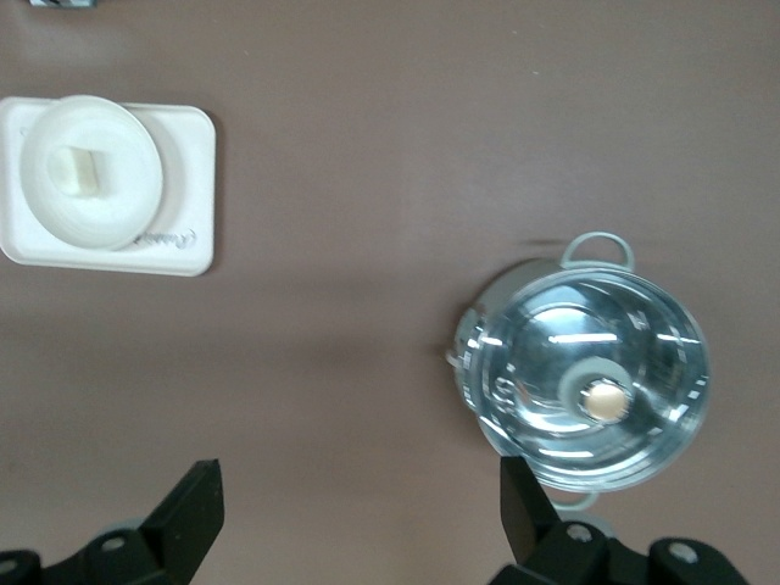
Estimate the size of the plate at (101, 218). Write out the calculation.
Real span ≈ 20.1 cm
Edges: (91, 96), (91, 248)
Span in pixels = 248 - 96 = 152 px
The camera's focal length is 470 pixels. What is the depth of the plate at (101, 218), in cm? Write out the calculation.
Depth = focal length × real span / span in pixels = 470 × 20.1 / 152 = 62.2 cm
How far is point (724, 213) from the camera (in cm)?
57.9
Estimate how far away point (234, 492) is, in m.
0.683
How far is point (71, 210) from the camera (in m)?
0.645
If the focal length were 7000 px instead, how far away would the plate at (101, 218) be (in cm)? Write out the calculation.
Depth = focal length × real span / span in pixels = 7000 × 20.1 / 152 = 925.7 cm
